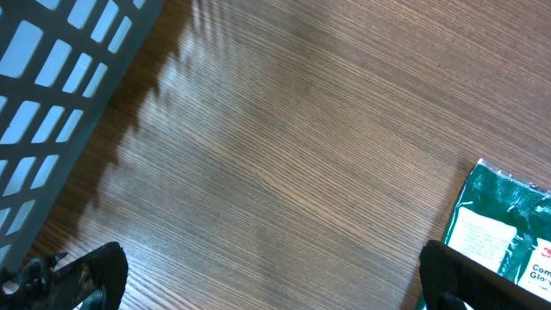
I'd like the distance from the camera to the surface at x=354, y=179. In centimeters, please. 25
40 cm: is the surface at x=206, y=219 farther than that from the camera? no
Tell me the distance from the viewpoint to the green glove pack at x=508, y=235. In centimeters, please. 25
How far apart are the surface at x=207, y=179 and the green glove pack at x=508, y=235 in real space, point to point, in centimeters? 27
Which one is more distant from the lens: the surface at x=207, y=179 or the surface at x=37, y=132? surface at x=207, y=179
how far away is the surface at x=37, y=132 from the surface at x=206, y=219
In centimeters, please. 14
